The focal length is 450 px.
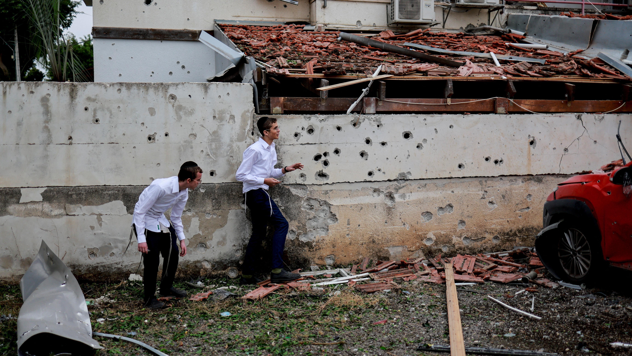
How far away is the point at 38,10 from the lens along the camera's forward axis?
7250mm

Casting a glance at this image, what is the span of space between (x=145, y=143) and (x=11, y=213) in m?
1.76

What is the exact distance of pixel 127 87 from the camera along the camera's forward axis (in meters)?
5.50

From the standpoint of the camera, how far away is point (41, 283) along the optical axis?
4.46m

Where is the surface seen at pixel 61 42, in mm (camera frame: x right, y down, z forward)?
(-4059, -2164, 7105)

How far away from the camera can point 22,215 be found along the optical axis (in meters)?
5.37

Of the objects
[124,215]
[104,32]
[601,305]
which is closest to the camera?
[601,305]

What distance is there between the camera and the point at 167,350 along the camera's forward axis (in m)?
3.87

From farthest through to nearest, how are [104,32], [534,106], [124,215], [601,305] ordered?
[104,32] > [534,106] > [124,215] > [601,305]

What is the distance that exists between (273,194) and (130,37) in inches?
210

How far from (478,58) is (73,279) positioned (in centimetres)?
709

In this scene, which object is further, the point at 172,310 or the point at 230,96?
the point at 230,96

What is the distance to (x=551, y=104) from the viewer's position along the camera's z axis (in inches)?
266

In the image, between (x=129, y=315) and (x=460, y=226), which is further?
(x=460, y=226)

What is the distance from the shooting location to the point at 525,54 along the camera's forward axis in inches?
328

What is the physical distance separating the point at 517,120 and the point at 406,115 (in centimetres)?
174

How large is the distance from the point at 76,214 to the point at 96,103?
1.37 meters

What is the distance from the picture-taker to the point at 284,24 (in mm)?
9734

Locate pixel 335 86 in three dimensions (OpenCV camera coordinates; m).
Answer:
(0.26, -1.20, 5.87)

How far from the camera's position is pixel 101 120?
5457 mm

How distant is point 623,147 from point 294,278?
12.9 ft

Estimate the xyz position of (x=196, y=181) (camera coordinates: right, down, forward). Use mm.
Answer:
(-1220, 35, 4535)

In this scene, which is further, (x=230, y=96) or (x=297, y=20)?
(x=297, y=20)
